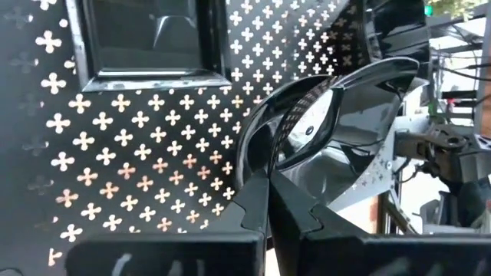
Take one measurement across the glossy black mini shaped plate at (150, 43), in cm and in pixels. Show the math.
True size ~ 6.3 cm
Opposite edges: (74, 46), (227, 40)
Apparent size = sqrt((227 - 74)**2 + (46 - 40)**2) = 153 px
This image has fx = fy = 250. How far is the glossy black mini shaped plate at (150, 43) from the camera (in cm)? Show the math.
Depth = focal length * true size / apparent size = 250 * 6.3 / 153 = 10.3 cm
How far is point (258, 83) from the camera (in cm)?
15.8
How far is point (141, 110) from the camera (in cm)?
11.9
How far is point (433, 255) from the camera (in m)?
0.036
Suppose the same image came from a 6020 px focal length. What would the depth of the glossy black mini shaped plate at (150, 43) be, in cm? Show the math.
Depth = focal length * true size / apparent size = 6020 * 6.3 / 153 = 247.9 cm
